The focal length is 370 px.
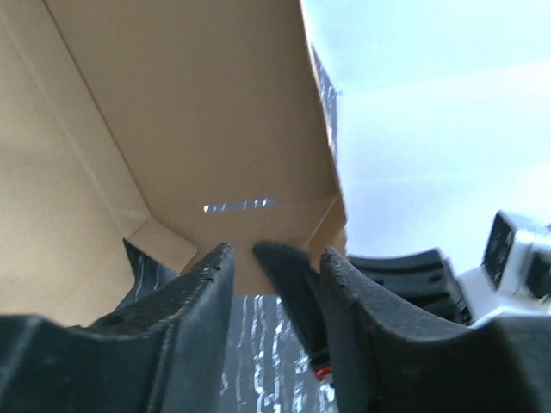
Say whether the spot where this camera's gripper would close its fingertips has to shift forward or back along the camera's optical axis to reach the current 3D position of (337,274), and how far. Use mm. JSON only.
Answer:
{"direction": "back", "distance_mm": 40}

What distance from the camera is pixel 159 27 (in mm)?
185

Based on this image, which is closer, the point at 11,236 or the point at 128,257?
the point at 11,236

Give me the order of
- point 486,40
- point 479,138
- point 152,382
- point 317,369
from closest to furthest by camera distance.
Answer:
1. point 152,382
2. point 317,369
3. point 486,40
4. point 479,138

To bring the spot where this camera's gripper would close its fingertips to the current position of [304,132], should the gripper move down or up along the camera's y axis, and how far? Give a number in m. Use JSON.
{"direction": "up", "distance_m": 0.058}

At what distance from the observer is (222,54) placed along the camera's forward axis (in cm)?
18.3

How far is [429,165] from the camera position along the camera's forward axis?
80.8cm

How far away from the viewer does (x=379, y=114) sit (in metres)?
0.877

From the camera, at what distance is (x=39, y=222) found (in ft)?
0.614

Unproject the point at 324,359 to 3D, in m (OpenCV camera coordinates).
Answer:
(0.031, 0.096, 0.233)

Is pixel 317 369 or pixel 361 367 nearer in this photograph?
pixel 361 367

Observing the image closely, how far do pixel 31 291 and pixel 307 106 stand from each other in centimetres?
16.3

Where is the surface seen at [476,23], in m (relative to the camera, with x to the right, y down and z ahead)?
(0.365, -0.332, 0.665)

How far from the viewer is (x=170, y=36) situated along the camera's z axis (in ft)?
0.611

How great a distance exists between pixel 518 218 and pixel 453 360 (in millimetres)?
222

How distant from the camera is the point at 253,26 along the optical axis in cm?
17.2

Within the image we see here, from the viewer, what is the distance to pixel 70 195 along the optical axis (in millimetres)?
204

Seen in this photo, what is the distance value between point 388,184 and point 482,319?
0.655 metres

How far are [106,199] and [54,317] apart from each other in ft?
0.237

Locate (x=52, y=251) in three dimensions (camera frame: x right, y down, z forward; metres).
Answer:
(-0.116, 0.023, 0.193)

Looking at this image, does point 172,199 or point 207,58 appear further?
point 172,199

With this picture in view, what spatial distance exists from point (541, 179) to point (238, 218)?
733mm

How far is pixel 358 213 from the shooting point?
0.843 m

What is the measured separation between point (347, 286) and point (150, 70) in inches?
6.38

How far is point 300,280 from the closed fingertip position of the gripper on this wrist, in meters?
0.097

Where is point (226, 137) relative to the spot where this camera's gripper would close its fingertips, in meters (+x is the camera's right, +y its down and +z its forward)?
(-0.027, -0.058, 0.060)

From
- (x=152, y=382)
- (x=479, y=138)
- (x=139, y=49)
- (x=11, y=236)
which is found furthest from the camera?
(x=479, y=138)
